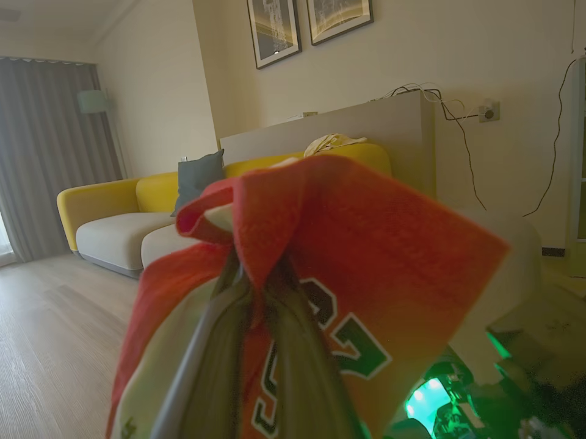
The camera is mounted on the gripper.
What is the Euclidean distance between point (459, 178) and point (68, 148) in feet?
About 11.4 ft
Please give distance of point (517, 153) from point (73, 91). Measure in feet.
About 12.3 ft
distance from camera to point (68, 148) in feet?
About 9.4 ft
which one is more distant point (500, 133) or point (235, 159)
Point (235, 159)
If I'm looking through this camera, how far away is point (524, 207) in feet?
About 4.9 ft
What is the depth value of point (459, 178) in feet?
About 5.3 ft
